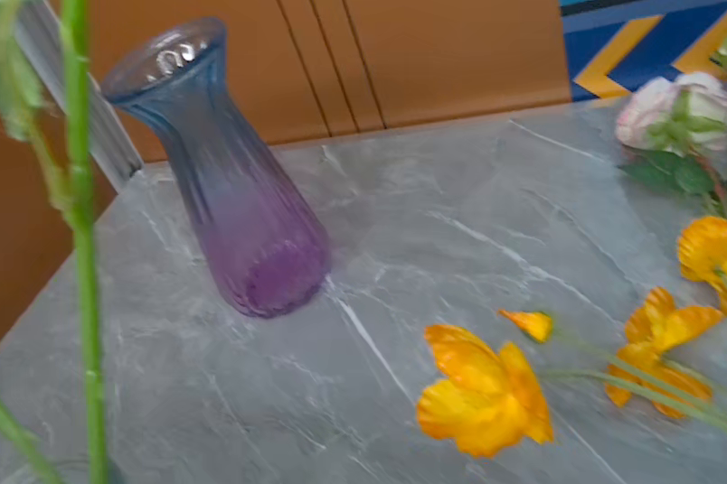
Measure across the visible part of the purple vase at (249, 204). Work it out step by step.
Actual size ≈ 23.3 cm
Endpoints: (152, 39), (306, 301)
Size in pixels = √((306 - 152)² + (301 - 39)²) = 304 px
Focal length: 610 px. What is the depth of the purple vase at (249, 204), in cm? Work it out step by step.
Distance from the camera = focal length × actual size / size in pixels = 610 × 23.3 / 304 = 46.8 cm
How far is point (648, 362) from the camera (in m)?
0.353
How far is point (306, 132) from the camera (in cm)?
77.4
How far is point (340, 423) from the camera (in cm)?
42.3
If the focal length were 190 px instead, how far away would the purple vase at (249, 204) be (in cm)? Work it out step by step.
Distance from the camera = focal length × actual size / size in pixels = 190 × 23.3 / 304 = 14.6 cm
